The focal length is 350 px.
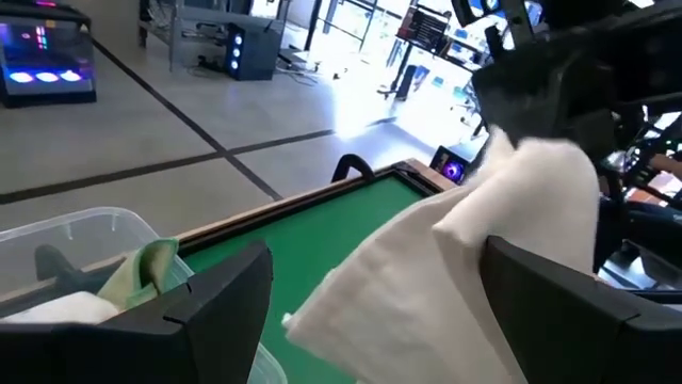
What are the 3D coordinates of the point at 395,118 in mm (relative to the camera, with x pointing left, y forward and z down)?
(-629, 4225, -939)

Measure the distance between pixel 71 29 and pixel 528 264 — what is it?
10.437 ft

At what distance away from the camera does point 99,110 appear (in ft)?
8.30

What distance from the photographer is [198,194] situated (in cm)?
208.5

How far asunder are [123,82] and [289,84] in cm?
179.3

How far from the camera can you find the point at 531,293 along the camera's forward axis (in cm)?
8.1

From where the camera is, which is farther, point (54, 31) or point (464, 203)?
point (54, 31)

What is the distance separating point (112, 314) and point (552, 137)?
33.0 cm

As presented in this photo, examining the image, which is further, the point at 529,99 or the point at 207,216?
the point at 207,216

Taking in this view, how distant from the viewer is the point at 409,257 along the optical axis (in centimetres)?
12.0

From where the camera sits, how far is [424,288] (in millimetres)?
117

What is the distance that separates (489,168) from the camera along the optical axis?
0.443 feet

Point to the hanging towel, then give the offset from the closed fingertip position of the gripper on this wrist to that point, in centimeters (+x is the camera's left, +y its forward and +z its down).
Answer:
(427, 266), offset (-1.8, 0.9, 0.5)

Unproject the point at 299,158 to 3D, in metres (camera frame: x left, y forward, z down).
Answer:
(0.366, 2.843, -0.307)

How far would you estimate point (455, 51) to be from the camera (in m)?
3.85

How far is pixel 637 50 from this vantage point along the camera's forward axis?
0.622 feet

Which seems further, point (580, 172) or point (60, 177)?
point (60, 177)

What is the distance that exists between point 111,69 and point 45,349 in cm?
393.9
